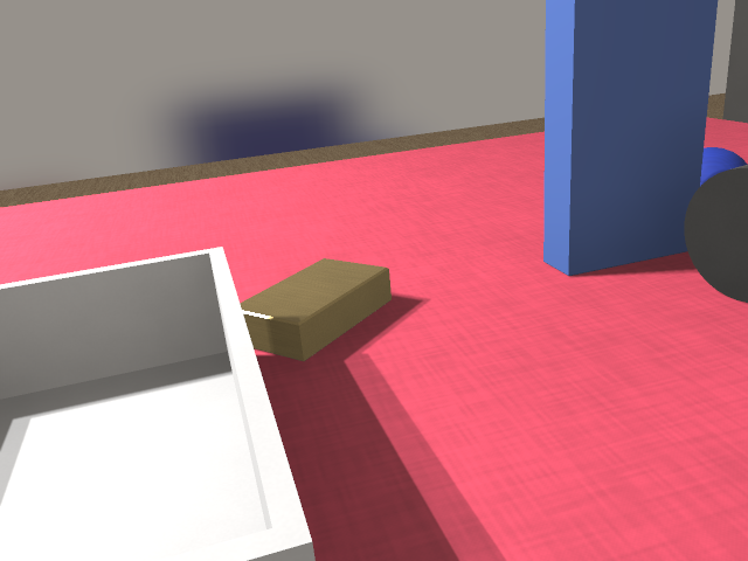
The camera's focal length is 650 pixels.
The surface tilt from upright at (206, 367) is 90 degrees.
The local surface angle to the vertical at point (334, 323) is 0 degrees.
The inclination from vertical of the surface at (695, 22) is 0 degrees.
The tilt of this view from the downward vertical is 69 degrees.
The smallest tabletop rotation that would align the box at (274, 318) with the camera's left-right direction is 57 degrees.
